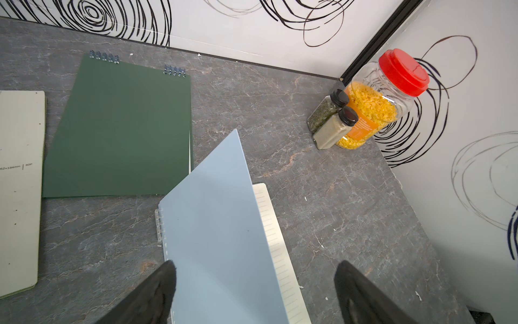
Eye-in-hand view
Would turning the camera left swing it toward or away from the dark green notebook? Toward
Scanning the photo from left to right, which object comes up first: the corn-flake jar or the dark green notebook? The dark green notebook
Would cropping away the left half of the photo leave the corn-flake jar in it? Yes
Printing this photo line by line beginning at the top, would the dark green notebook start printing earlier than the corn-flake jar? No
